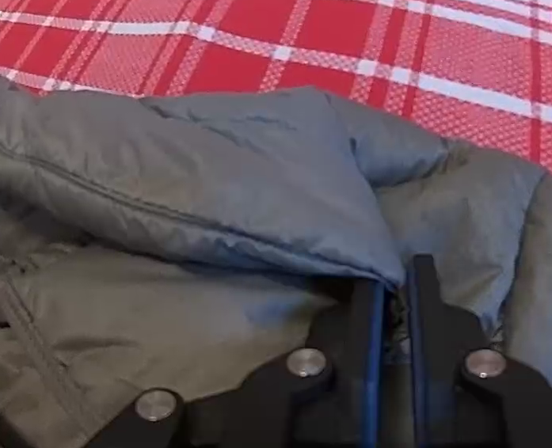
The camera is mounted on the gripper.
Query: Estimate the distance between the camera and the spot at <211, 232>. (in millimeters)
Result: 121 mm
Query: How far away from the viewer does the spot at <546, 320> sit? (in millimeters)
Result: 97 mm
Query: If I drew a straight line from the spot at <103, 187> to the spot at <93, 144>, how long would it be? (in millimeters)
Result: 15 mm
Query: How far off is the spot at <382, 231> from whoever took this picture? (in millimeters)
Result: 114 mm
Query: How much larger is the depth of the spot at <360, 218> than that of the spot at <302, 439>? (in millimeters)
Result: 45 mm
